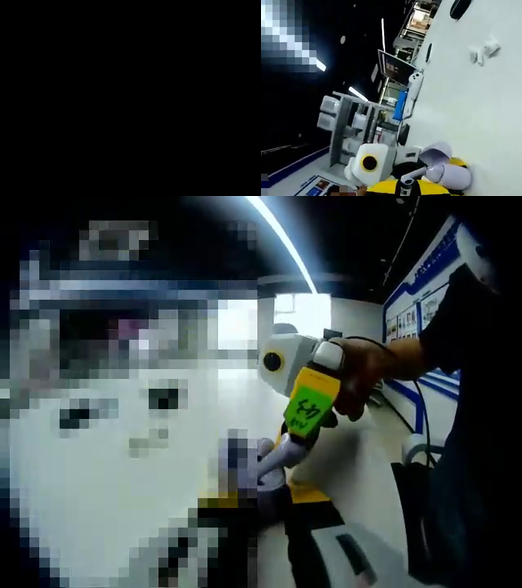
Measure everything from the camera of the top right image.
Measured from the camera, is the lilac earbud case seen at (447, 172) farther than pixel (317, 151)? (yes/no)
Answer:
No.
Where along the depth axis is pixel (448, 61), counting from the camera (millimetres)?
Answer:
265
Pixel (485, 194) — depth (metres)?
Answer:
0.057
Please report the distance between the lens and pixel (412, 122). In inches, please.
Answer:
20.2
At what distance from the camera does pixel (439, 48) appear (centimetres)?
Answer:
39.0
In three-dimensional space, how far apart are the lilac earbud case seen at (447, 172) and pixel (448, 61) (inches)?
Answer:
9.8
